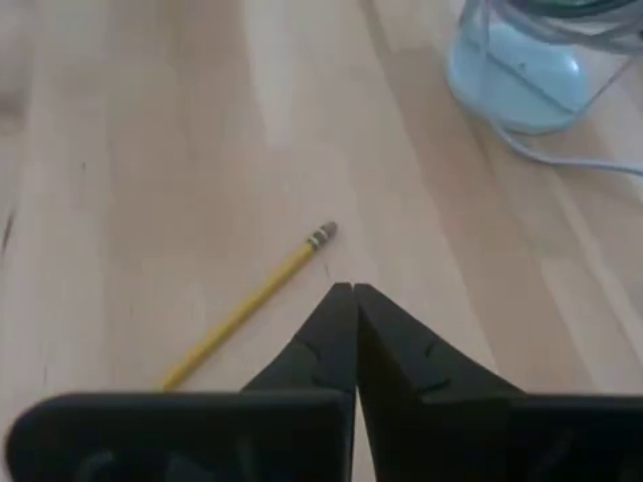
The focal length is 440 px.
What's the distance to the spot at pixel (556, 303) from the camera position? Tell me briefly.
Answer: About 9.5 inches from the camera.
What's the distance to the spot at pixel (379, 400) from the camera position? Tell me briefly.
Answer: About 3.0 inches from the camera.
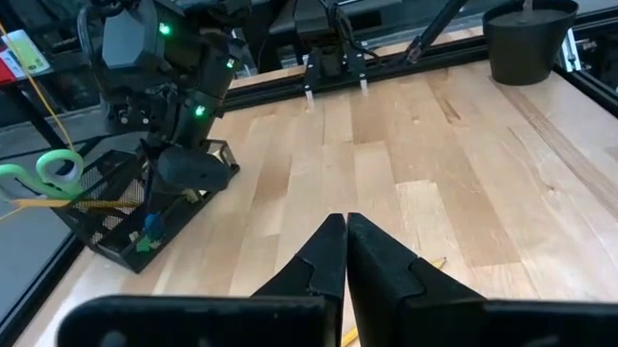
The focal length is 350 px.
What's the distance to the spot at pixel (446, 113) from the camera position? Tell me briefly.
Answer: About 20.3 inches from the camera.
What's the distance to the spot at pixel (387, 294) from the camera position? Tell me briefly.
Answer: About 2.5 inches from the camera.
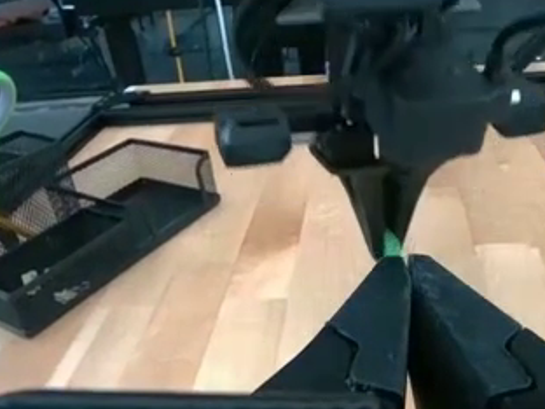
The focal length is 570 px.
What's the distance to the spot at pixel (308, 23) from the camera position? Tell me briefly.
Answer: About 38.6 inches from the camera.
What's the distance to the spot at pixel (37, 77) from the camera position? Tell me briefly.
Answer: About 140.8 inches from the camera.
